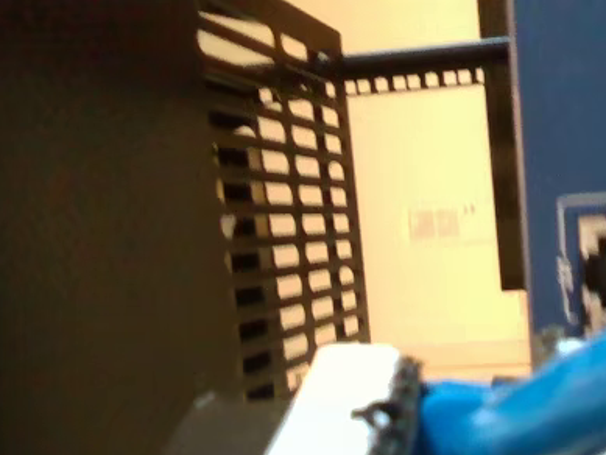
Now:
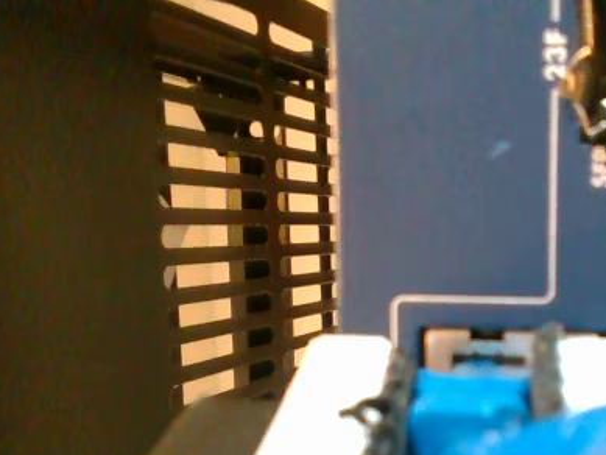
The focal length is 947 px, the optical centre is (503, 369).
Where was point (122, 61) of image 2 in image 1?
[182, 74]
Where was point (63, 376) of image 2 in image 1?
[163, 342]
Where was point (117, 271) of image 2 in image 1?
[193, 254]
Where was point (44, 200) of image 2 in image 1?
[140, 193]
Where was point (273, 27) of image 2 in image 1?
[284, 38]
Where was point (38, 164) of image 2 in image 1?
[134, 163]
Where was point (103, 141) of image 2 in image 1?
[175, 142]
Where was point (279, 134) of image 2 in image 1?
[288, 131]
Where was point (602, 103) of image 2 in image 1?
out of view
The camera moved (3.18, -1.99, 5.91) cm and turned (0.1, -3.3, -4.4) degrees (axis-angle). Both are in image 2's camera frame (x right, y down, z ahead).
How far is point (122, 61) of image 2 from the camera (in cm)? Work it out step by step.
Match in image 1: (182, 74)
Lens distortion: small
Corrected for the turn = (182, 74) rotated by (-0.1, 3.3, 4.4) degrees = (265, 59)
Parallax in x = 265 - 122 = 143 px
Pixels from centre = 265 - 503 = -238 px
Depth = (focal length * move right - pixels from centre * move ahead) / parallax = (947 * 3.18 - (-238) * 5.91) / 143 = (3011.46 - (-1406.58)) / 143 = 4418.04 / 143 = 30.9 cm
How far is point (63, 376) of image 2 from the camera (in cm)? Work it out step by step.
Match in image 1: (163, 342)
Lens distortion: small
Corrected for the turn = (163, 342) rotated by (-0.1, 3.3, 4.4) degrees = (226, 321)
Parallax in x = 226 - 63 = 163 px
Pixels from centre = 226 - 503 = -277 px
Depth = (focal length * move right - pixels from centre * move ahead) / parallax = (947 * 3.18 - (-277) * 5.91) / 163 = (3011.46 - (-1637.07)) / 163 = 4648.53 / 163 = 28.5 cm
